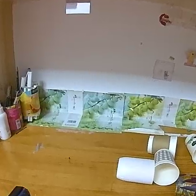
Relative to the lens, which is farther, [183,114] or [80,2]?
[183,114]

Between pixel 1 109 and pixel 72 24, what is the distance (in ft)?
1.18

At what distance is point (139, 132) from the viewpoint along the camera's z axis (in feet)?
2.16

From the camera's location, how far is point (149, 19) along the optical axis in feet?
1.95

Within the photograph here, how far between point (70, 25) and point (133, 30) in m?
0.21

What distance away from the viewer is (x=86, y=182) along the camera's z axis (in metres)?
0.45

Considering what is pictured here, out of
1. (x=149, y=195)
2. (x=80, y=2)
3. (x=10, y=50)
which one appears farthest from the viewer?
(x=10, y=50)

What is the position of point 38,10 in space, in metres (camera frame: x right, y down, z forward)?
(-0.209, -0.312, 0.618)

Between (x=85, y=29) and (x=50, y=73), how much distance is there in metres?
0.21

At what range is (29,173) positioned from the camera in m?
0.46

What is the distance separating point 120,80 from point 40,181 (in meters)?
0.43

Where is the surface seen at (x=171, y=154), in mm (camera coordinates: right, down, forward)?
(195, 145, 475)

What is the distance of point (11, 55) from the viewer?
26.18 inches

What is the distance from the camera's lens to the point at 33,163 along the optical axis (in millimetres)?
502

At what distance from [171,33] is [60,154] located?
20.58 inches

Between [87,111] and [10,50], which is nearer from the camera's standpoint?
[10,50]

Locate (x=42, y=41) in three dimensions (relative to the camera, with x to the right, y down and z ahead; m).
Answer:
(-0.197, -0.207, 0.665)

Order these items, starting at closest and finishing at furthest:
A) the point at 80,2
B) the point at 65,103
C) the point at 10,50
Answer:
the point at 80,2 → the point at 10,50 → the point at 65,103

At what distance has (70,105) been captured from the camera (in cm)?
75.3

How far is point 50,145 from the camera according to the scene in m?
0.58

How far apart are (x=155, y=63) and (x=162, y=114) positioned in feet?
0.66

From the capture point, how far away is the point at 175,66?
2.109ft
